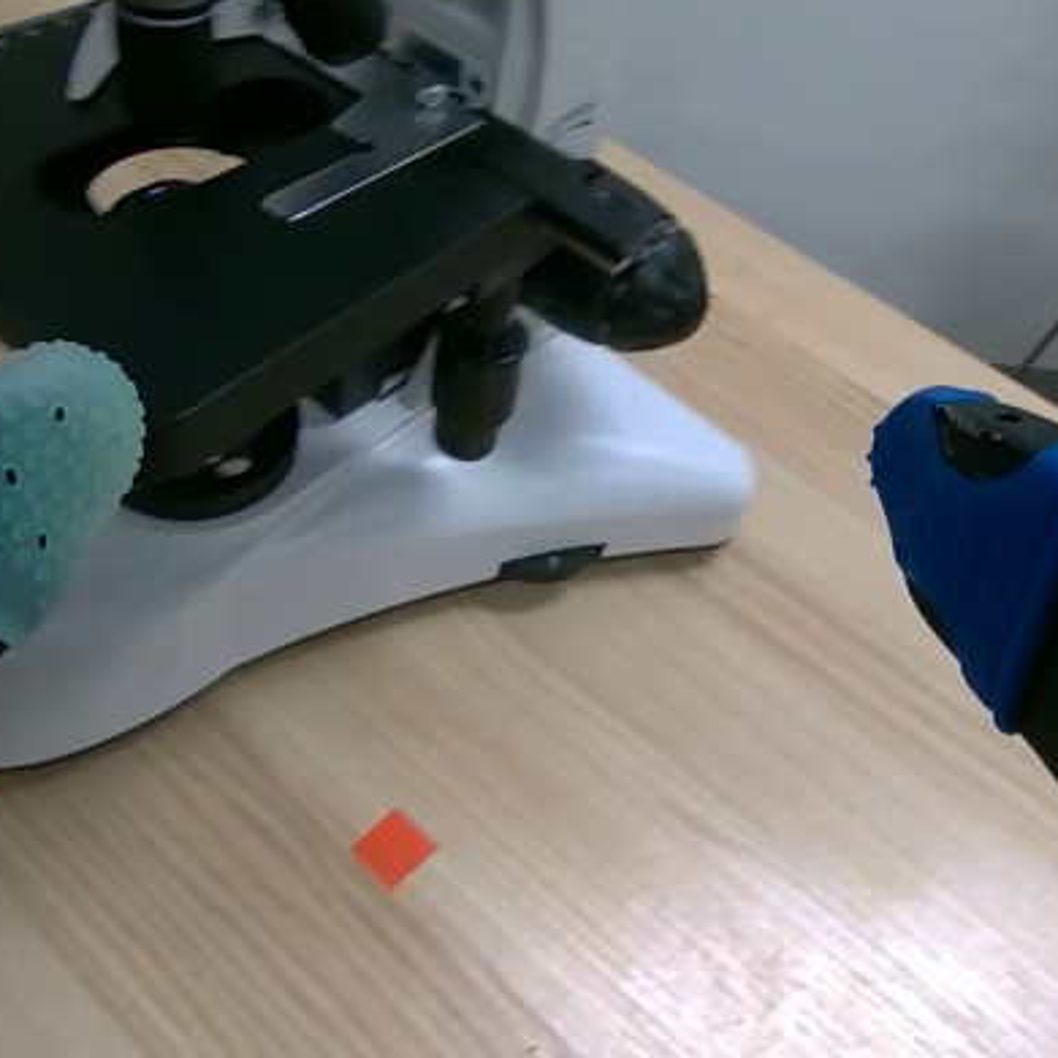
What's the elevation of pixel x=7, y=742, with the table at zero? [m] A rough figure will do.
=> 0.02 m
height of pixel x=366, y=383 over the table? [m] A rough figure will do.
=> 0.09 m
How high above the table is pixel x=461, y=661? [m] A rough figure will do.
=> 0.00 m
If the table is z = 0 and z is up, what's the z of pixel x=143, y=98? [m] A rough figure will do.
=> 0.20 m
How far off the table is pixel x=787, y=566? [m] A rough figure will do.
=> 0.00 m
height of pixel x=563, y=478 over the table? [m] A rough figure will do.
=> 0.05 m
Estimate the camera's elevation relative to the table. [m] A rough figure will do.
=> 0.35 m
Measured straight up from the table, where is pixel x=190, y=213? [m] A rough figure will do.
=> 0.19 m
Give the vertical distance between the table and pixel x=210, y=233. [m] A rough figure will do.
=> 0.19 m
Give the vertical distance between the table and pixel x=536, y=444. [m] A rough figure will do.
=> 0.06 m
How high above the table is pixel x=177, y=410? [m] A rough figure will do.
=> 0.19 m
